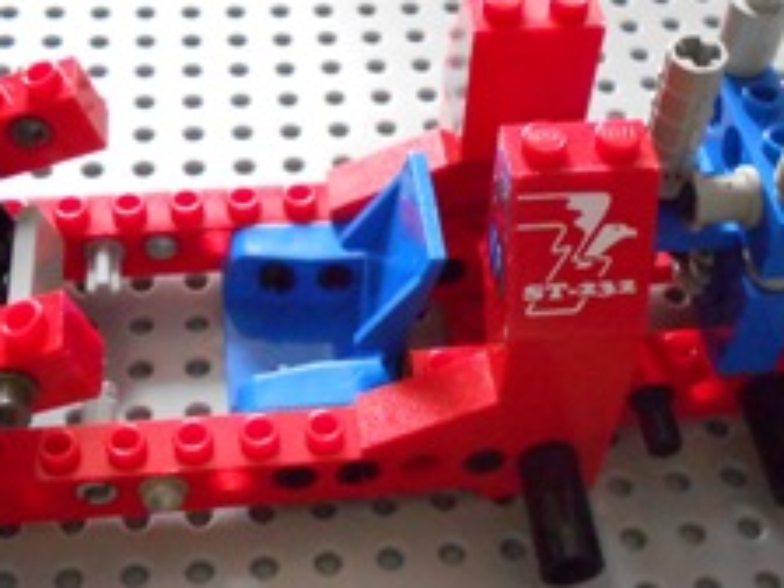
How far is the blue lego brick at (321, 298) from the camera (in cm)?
15.5
